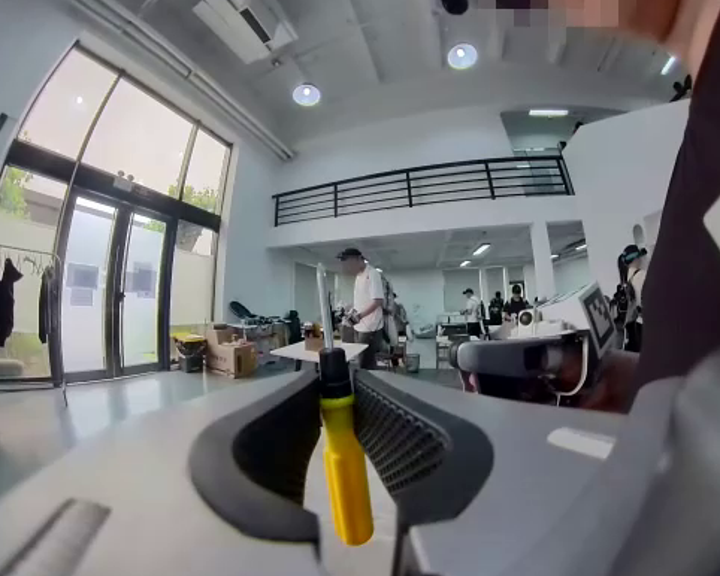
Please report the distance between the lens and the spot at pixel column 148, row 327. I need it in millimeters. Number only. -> 2458
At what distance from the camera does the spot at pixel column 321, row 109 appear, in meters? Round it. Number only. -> 4.44
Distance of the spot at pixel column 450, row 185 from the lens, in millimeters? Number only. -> 3777
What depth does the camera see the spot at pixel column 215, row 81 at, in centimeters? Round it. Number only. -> 234
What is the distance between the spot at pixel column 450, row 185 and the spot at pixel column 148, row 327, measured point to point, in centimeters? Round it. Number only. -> 552
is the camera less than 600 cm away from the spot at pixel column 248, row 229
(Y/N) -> Y
